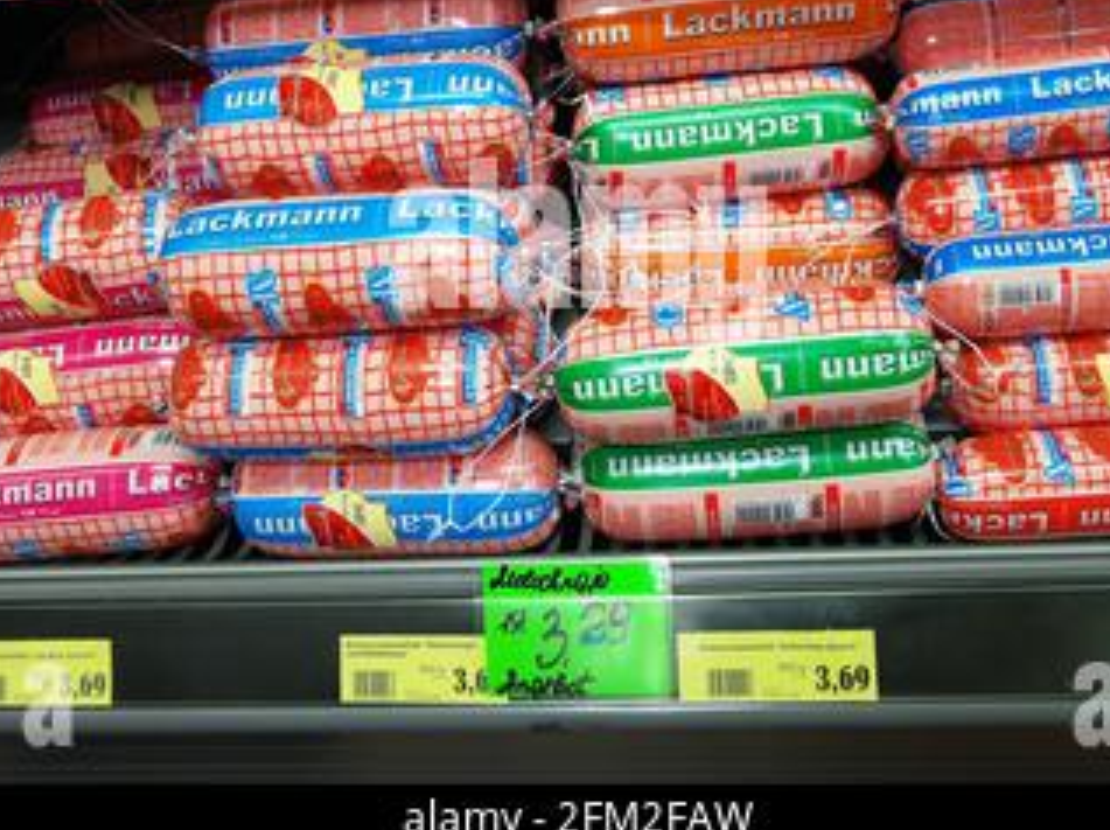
**What depth does the camera see the price tag strip seen at column 779, row 667 at in centimeters? A rough figure will do.**
approx. 68 cm

**Guess how far the spot at column 229, row 152 is from the lens. [centimeters] A rough figure will do.**
approx. 78 cm

**Compute the depth of the spot at column 285, row 386 in camera coordinates. [centimeters] A rough figure will do.**
approx. 74 cm

**Find the distance between the price tag strip seen at column 779, row 667 and the spot at column 229, row 152. [centimeters] A rough figure will do.**
approx. 37 cm

**What's the depth of the spot at column 999, row 607 in this frame in centimeters? A rough figure will do.**
approx. 67 cm

**How far away does the spot at column 488, row 607 sit from the point where this was shot in centimeters? A rough figure will do.**
approx. 70 cm

**For the log: distance between the spot at column 999, row 607 and the spot at column 488, row 607 in centimeters? A rough figure will do.**
approx. 23 cm

